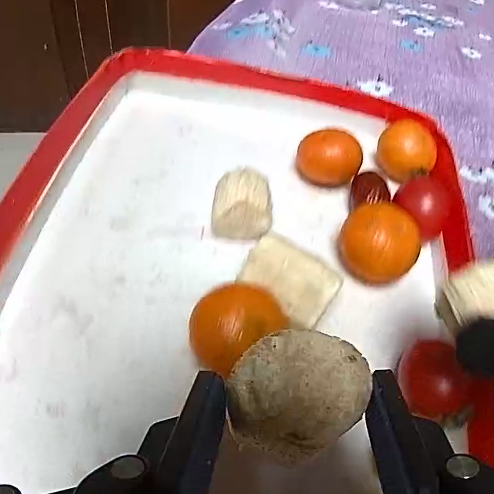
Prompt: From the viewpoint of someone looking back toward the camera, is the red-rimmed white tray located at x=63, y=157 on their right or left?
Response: right

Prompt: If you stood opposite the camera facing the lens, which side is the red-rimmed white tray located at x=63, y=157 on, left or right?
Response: right

